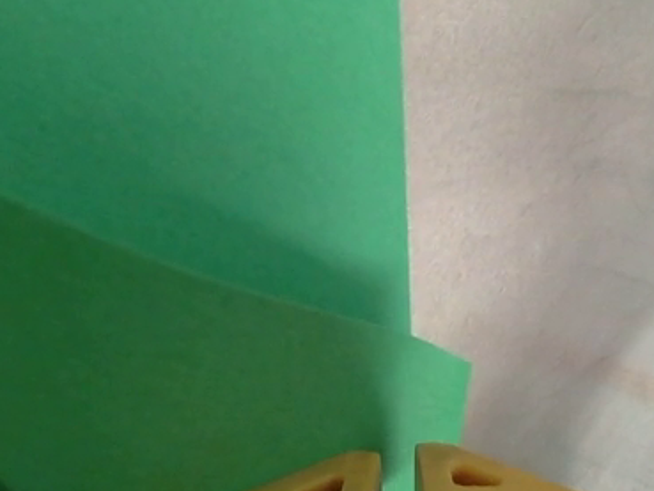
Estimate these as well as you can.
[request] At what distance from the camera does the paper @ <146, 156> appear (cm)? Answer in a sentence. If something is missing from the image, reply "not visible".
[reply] Looking through the camera, the paper @ <146, 156> is about 7.0 centimeters away.
